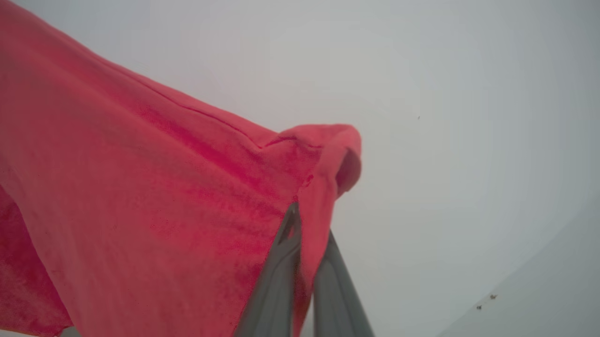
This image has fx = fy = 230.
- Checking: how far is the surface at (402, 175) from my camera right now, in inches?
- Estimated at 14.3 in.
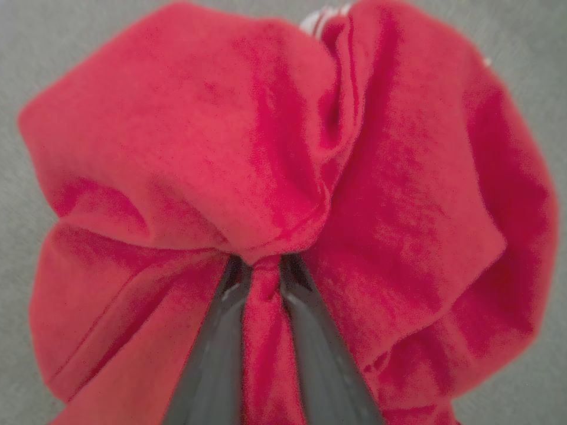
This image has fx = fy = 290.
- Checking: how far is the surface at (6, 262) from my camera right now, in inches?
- Estimated at 5.2 in.
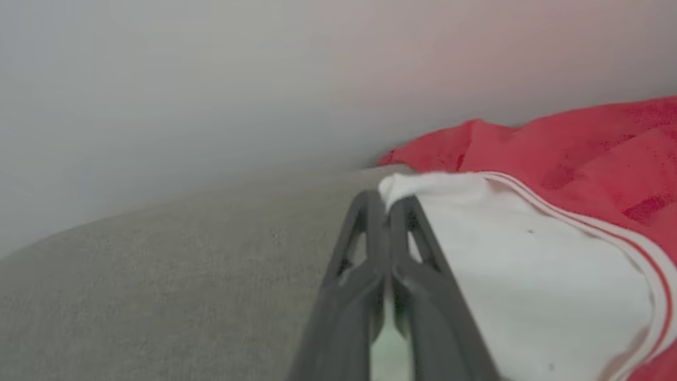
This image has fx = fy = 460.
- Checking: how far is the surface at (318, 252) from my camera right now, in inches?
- Estimated at 11.1 in.
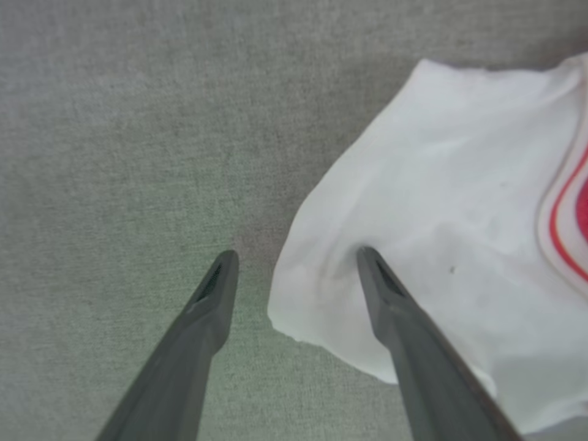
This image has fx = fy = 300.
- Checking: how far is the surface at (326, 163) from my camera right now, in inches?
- Estimated at 4.4 in.
